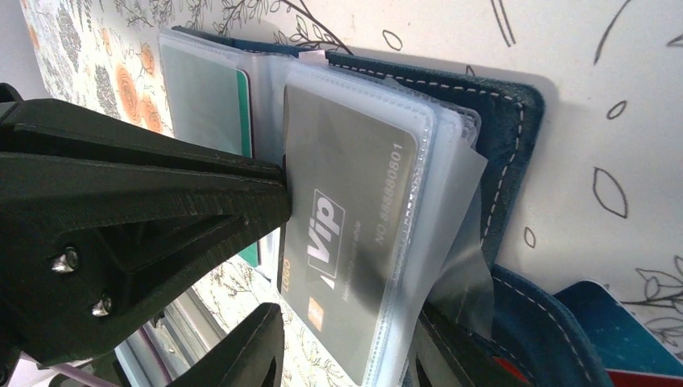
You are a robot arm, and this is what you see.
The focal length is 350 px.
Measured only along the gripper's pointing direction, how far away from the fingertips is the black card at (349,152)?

1.4 cm.

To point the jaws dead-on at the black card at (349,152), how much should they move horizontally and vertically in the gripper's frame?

Left by 0.1 cm, up by 4.3 cm.

